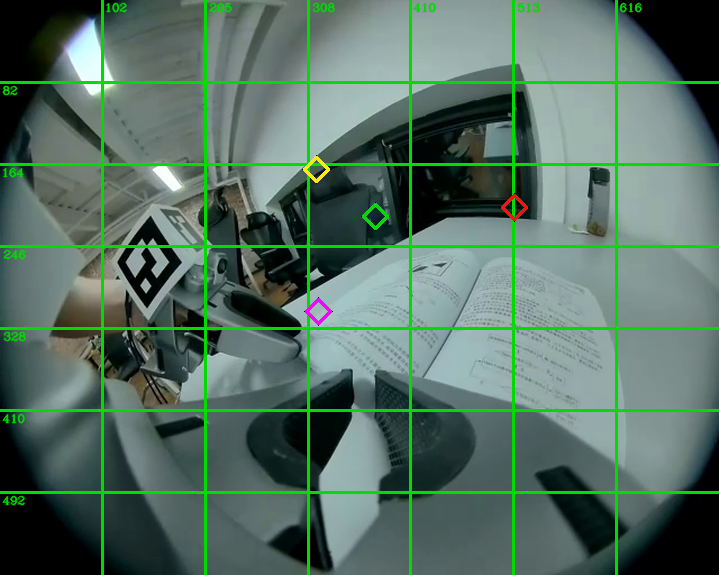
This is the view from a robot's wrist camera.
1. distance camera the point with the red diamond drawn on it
The depth is 39.7 inches.
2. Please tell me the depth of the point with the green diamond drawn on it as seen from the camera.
The point with the green diamond drawn on it sits about 58.5 inches away.
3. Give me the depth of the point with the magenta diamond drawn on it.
It's about 10.6 inches away.
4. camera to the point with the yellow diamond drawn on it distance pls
Maybe 58.3 inches.
